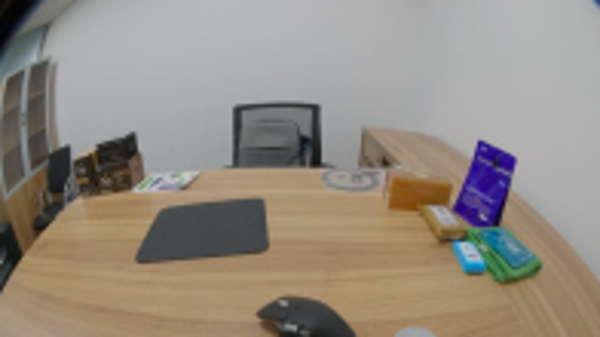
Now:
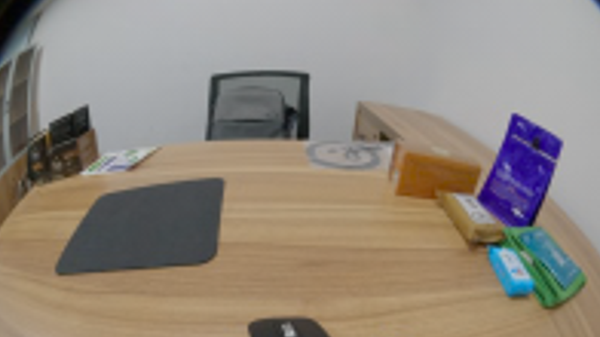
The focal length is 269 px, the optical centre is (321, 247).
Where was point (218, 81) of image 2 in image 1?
[241, 111]
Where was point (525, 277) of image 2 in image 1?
[477, 259]
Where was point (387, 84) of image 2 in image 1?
[388, 108]
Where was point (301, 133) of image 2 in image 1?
[315, 159]
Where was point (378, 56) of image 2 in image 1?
[379, 83]
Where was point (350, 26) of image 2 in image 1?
[353, 55]
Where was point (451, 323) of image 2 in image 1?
[419, 285]
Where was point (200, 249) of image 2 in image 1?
[257, 244]
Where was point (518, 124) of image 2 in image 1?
[482, 148]
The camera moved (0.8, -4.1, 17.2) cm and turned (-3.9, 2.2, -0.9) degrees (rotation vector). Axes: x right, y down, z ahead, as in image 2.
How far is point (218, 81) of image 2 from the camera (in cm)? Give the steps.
Same point in image 1: (241, 111)
Lens distortion: too large to triangulate
Depth ≈ 90.3 cm
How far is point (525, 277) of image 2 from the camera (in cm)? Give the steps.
Same point in image 1: (477, 259)
Lens distortion: too large to triangulate
Depth ≈ 26.4 cm
